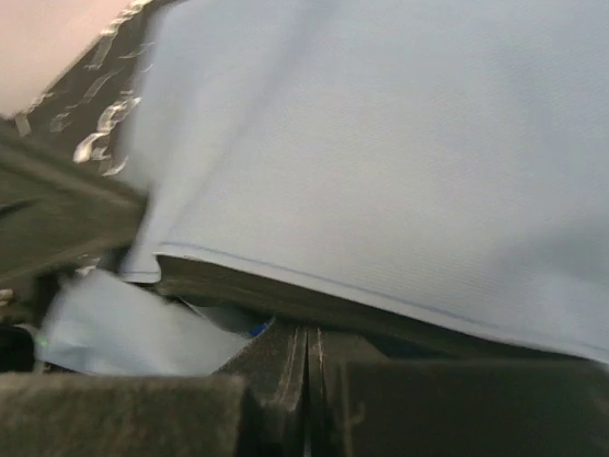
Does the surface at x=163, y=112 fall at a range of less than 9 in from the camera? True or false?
true
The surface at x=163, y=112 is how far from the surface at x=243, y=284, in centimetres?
About 9 cm.
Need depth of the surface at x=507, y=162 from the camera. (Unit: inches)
5 in.
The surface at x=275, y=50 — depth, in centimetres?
Somewhere near 16 cm.
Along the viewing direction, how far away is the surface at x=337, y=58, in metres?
0.15 m or so.
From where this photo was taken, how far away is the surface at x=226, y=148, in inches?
It's roughly 6 in from the lens.
